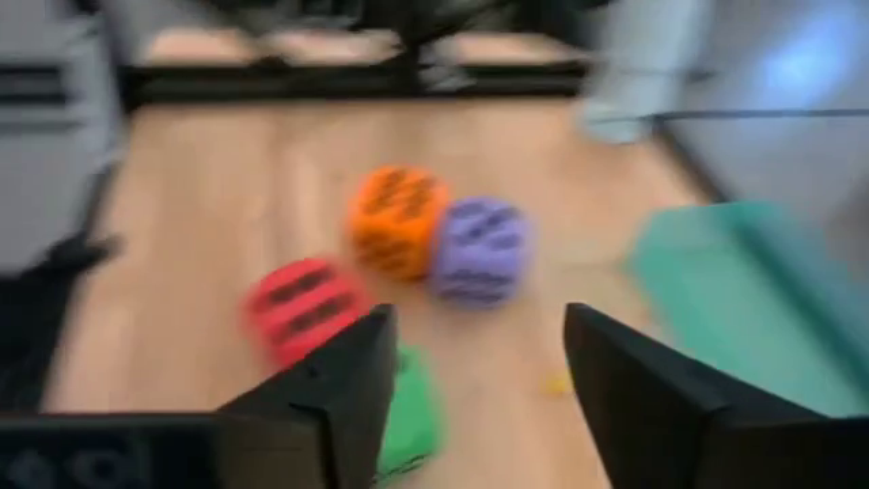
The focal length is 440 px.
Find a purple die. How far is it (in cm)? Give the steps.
Pixel: (478, 250)
Opposite edges: (469, 308), (491, 197)
Apparent size = sqrt((491 - 469)**2 + (308 - 197)**2) = 113 px
True size ~ 10.8 cm
Depth = focal length * true size / apparent size = 440 * 10.8 / 113 = 42.1 cm
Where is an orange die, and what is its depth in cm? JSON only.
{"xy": [395, 216], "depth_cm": 39.7}
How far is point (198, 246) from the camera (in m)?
0.436
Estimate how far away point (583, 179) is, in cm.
59.0
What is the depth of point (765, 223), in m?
0.504
